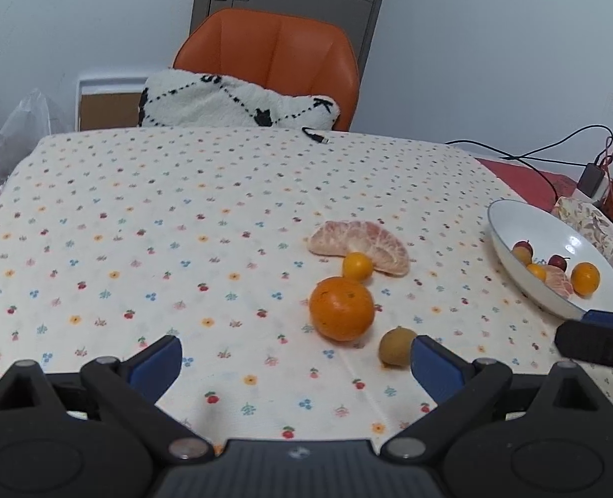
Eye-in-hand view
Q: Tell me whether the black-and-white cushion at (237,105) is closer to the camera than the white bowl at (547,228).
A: Nope
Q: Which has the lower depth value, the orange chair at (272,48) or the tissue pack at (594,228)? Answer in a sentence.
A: Looking at the orange chair at (272,48) and the tissue pack at (594,228), what sits nearer the lens is the tissue pack.
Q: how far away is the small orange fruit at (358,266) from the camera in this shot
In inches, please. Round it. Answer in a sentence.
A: Seen from the camera, the small orange fruit at (358,266) lies at a depth of 11 inches.
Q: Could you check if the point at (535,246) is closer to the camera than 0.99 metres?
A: Yep
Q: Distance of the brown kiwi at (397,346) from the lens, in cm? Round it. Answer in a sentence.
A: Relative to the camera, the brown kiwi at (397,346) sits at a depth of 22 centimetres.
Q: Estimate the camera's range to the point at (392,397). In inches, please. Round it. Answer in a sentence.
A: The point at (392,397) appears at a camera distance of 8 inches.
